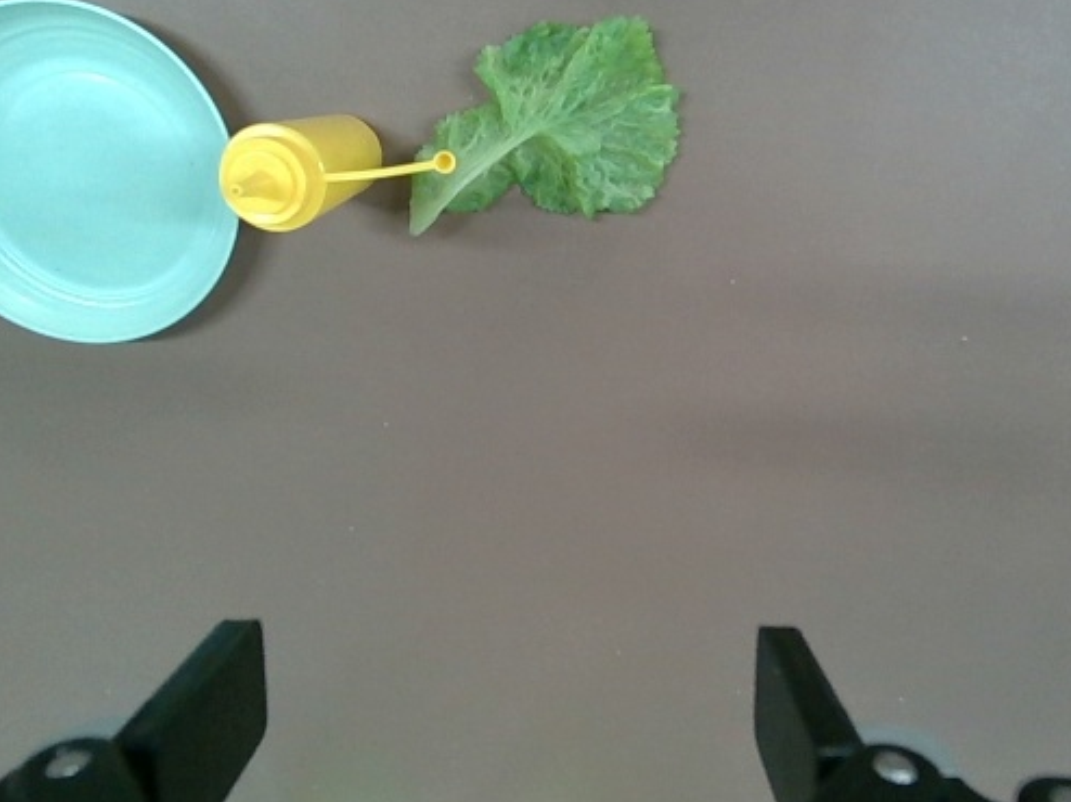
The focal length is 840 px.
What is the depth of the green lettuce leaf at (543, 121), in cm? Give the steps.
Actual size ≈ 13.9 cm
Opposite edges: (436, 132), (675, 108)
Size in the image = √((675 - 436)² + (132 - 108)²) = 240 px
Distance = focal length × actual size / size in the image = 840 × 13.9 / 240 = 48.6 cm
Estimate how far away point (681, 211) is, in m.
0.514
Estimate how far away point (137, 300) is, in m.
0.520
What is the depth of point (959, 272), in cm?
52.2
